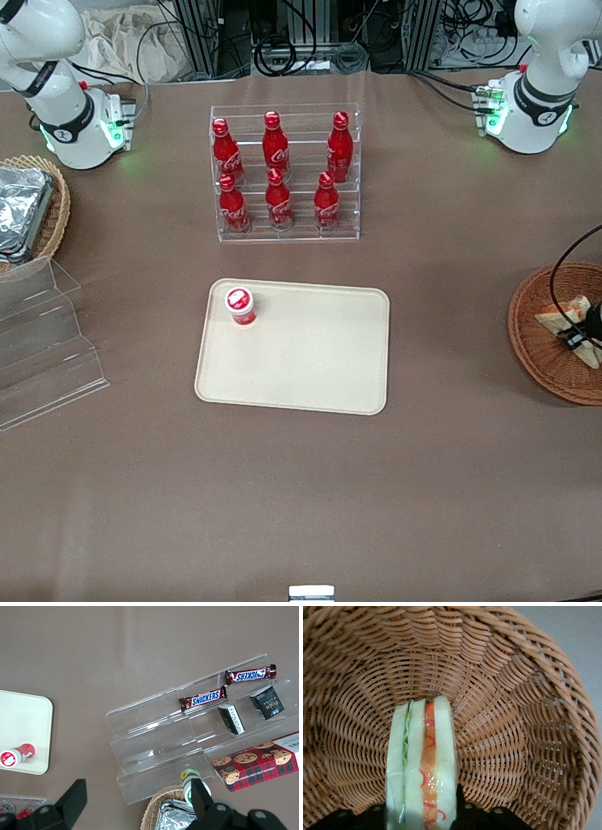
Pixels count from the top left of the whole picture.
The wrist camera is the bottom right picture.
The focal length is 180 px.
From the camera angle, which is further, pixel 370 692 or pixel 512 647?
pixel 370 692

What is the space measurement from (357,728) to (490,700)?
132 mm

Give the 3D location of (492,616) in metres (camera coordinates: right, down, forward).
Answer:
(0.024, -0.064, 0.112)

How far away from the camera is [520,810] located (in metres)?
0.183

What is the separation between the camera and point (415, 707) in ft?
0.458

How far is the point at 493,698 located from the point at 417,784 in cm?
9.7

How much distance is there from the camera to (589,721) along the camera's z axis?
0.124 meters

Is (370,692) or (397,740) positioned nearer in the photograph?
(397,740)

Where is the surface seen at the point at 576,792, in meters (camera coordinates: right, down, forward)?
(0.097, 0.057, 0.141)

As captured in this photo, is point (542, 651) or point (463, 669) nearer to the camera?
point (542, 651)

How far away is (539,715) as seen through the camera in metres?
0.149

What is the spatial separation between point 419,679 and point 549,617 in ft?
0.414

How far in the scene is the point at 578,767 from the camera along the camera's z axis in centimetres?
13.7

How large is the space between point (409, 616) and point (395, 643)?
0.097 ft

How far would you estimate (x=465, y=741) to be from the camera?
0.174m

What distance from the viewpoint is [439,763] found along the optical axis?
0.117m

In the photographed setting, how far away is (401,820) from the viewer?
0.105 meters
